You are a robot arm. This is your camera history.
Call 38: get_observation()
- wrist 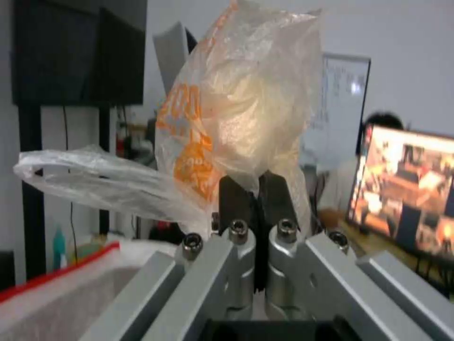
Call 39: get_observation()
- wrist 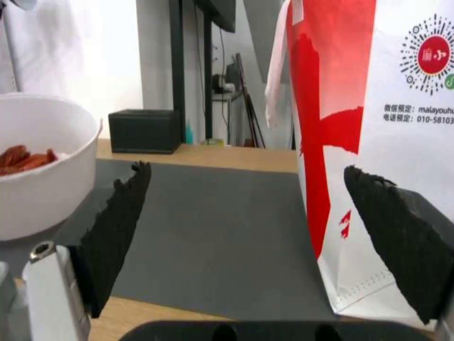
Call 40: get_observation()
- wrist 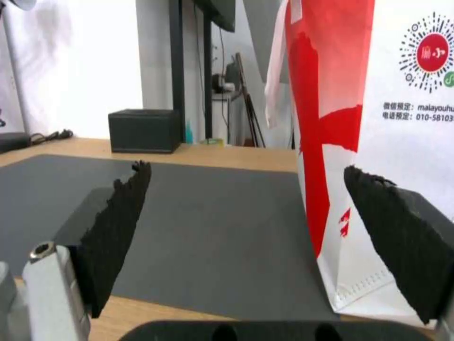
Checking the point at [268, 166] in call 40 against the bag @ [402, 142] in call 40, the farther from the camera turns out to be the point at [268, 166] in call 40.
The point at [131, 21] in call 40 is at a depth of 0.8 metres.
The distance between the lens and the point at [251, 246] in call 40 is 0.4 metres.
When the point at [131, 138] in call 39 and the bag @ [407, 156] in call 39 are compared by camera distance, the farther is the point at [131, 138] in call 39.
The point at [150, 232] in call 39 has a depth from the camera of 0.4 metres.
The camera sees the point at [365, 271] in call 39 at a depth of 0.2 metres.
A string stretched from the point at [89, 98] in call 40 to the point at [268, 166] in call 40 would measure 0.7 metres.
